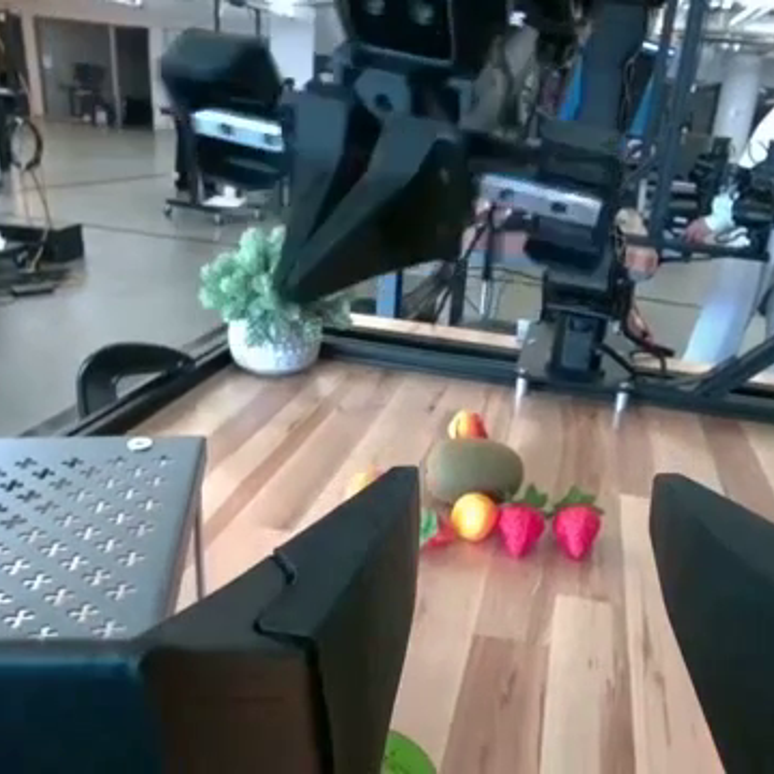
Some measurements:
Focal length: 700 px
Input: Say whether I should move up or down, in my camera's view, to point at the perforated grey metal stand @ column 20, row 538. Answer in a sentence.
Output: I'd say down.
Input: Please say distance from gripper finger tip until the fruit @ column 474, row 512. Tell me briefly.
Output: Approximately 37.6cm.
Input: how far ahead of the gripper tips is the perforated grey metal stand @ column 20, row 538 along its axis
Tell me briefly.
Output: 9.6cm more.
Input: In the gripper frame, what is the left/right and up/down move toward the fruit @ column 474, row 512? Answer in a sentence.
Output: You'd move 1.2cm to the left and 18.6cm down.
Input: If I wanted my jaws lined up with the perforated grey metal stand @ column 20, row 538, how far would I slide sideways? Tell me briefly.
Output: 15.7cm to the left, roughly.
